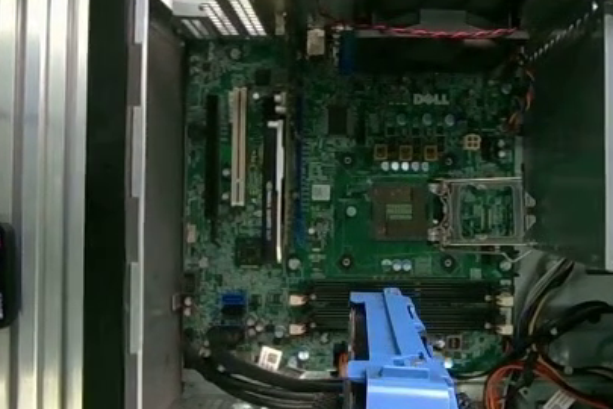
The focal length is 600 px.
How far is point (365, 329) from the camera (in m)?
0.194
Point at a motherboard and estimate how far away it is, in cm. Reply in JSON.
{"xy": [341, 174], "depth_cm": 44.4}
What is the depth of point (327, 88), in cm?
44.5
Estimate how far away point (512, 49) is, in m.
0.328
